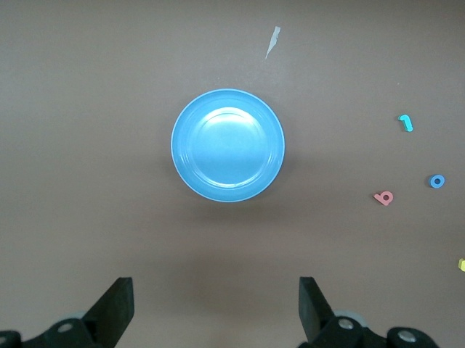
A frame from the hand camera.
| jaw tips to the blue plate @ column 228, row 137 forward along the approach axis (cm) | 35 |
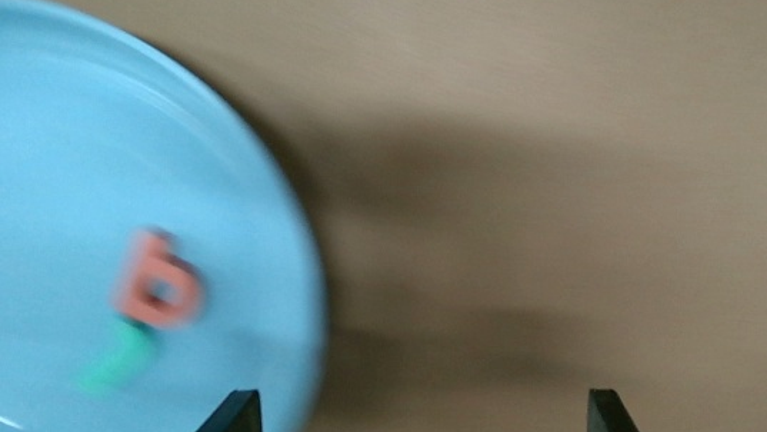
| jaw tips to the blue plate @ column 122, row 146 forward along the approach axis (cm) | 4 |
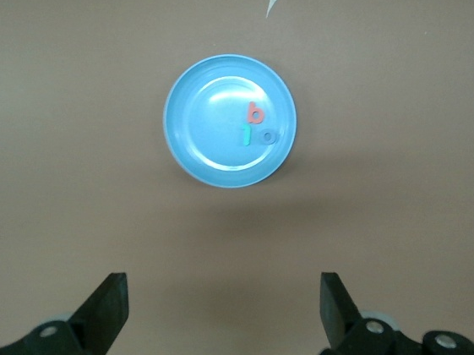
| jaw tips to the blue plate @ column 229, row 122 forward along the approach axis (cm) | 35 |
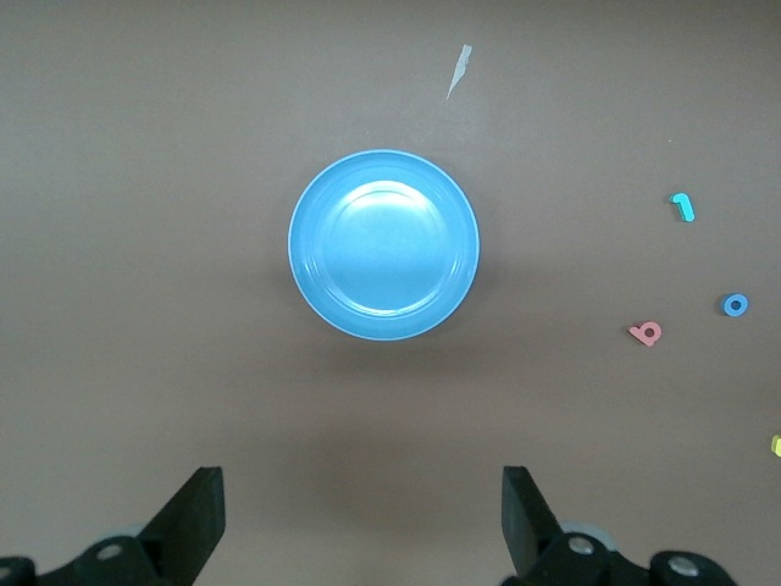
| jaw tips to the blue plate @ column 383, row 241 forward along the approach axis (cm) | 35 |
